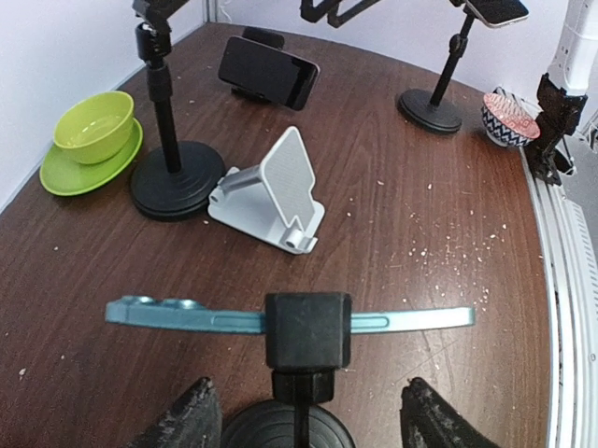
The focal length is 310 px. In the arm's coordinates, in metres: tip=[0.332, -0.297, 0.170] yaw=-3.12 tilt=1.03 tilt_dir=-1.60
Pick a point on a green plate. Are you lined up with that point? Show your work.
Green plate: at (63, 176)
Going straight down, the gripper lands at: (310, 396)
Error right in the image ≈ -0.302 m
Error up in the image ≈ 0.222 m
Image right, in the arm's axes = (cos(yaw), sin(yaw)) = (cos(-3.12), sin(-3.12)) = (-1.000, -0.022)
Image up, in the arm's axes = (-sin(yaw), cos(yaw)) = (0.022, -1.000)
Move = error right * image right + error up * image up = -0.302 * (-1.000, -0.022) + 0.222 * (0.022, -1.000) = (0.307, -0.215) m
New position = tip + move = (0.332, -0.297) + (0.307, -0.215) = (0.639, -0.512) m
Distance to move = sqrt(0.307^2 + (-0.215)^2) = 0.375 m
Lined up (within 0.02 m)? 0.375 >= 0.02, so no
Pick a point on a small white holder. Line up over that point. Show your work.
Small white holder: at (254, 200)
Going straight down, the gripper lands at: (310, 396)
Error right in the image ≈ -0.048 m
Error up in the image ≈ 0.202 m
Image right, in the arm's axes = (cos(yaw), sin(yaw)) = (cos(-3.12), sin(-3.12)) = (-1.000, -0.022)
Image up, in the arm's axes = (-sin(yaw), cos(yaw)) = (0.022, -1.000)
Move = error right * image right + error up * image up = -0.048 * (-1.000, -0.022) + 0.202 * (0.022, -1.000) = (0.052, -0.201) m
New position = tip + move = (0.332, -0.297) + (0.052, -0.201) = (0.384, -0.498) m
Distance to move = sqrt(0.052^2 + (-0.201)^2) = 0.208 m
Lined up before moving (within 0.02 m)? 0.208 >= 0.02, so no
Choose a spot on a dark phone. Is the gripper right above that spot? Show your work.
Dark phone: at (266, 72)
Going straight down, the gripper lands at: (310, 396)
Error right in the image ≈ -0.055 m
Error up in the image ≈ 0.394 m
Image right, in the arm's axes = (cos(yaw), sin(yaw)) = (cos(-3.12), sin(-3.12)) = (-1.000, -0.022)
Image up, in the arm's axes = (-sin(yaw), cos(yaw)) = (0.022, -1.000)
Move = error right * image right + error up * image up = -0.055 * (-1.000, -0.022) + 0.394 * (0.022, -1.000) = (0.064, -0.393) m
New position = tip + move = (0.332, -0.297) + (0.064, -0.393) = (0.396, -0.690) m
Distance to move = sqrt(0.064^2 + (-0.393)^2) = 0.398 m
Lined up (within 0.02 m)? 0.398 >= 0.02, so no
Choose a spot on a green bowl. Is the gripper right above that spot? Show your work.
Green bowl: at (94, 128)
Going straight down, the gripper lands at: (310, 396)
Error right in the image ≈ -0.286 m
Error up in the image ≈ 0.300 m
Image right, in the arm's axes = (cos(yaw), sin(yaw)) = (cos(-3.12), sin(-3.12)) = (-1.000, -0.022)
Image up, in the arm's axes = (-sin(yaw), cos(yaw)) = (0.022, -1.000)
Move = error right * image right + error up * image up = -0.286 * (-1.000, -0.022) + 0.300 * (0.022, -1.000) = (0.293, -0.294) m
New position = tip + move = (0.332, -0.297) + (0.293, -0.294) = (0.625, -0.591) m
Distance to move = sqrt(0.293^2 + (-0.294)^2) = 0.415 m
Lined up (within 0.02 m)? 0.415 >= 0.02, so no
